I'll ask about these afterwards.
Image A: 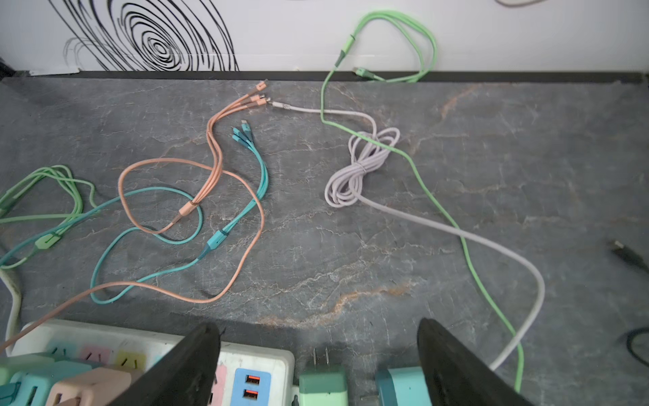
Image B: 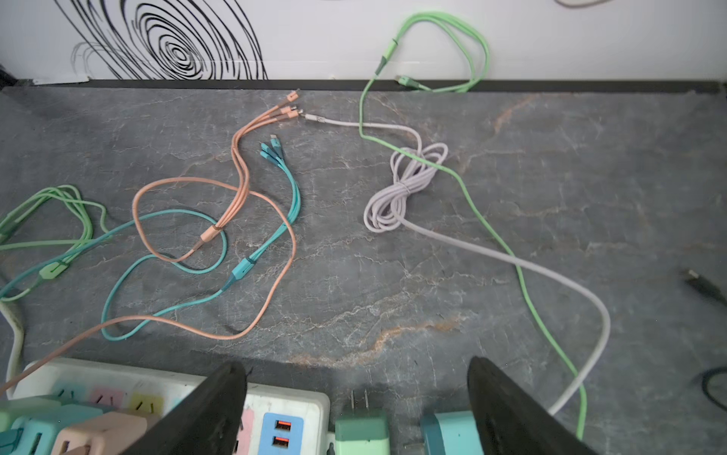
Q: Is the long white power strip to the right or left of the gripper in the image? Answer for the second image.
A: Left.
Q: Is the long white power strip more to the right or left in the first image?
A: Left.
